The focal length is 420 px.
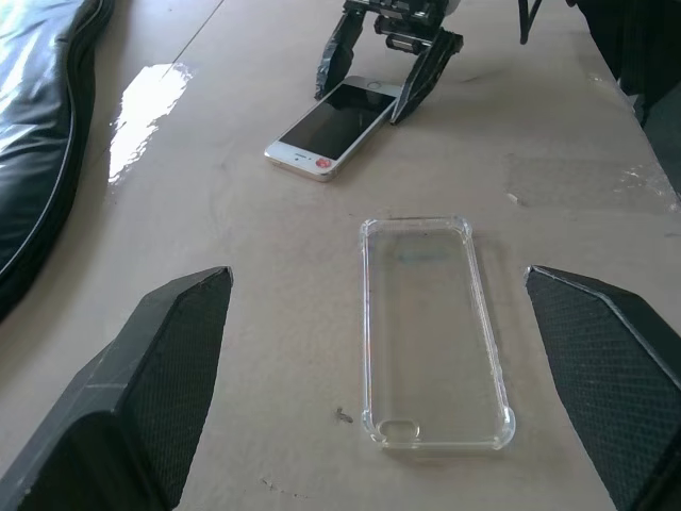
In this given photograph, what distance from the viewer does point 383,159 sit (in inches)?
11.56

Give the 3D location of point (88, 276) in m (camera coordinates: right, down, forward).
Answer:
(-0.151, 0.012, 0.250)

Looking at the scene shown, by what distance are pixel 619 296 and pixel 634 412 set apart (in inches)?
0.78

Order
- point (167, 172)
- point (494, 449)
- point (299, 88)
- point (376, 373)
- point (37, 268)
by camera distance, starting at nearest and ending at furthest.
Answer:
point (494, 449) → point (376, 373) → point (37, 268) → point (167, 172) → point (299, 88)

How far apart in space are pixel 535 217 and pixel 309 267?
0.136m

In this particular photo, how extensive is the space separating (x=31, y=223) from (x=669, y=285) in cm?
36.2

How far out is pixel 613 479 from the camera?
0.228ft

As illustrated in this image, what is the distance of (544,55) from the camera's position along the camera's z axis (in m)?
0.362

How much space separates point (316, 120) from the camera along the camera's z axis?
1.052 ft

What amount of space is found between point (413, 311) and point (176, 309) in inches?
6.19

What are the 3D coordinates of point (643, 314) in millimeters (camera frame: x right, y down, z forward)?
(51, 10, 69)

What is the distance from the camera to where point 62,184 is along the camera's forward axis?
0.280m

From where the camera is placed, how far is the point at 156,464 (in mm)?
63

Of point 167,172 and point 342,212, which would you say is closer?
point 342,212

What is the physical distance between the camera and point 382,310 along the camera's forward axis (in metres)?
0.217

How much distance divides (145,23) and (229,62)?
161mm

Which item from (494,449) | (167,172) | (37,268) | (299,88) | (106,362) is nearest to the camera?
(106,362)

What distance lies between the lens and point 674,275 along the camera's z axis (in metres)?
0.215

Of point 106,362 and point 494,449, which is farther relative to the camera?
point 494,449

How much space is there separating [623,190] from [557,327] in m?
0.218

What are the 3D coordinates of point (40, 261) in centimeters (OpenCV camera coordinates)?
(-18.4, 0.3, 25.4)

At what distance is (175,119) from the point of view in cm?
35.5

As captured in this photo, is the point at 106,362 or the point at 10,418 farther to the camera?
the point at 10,418
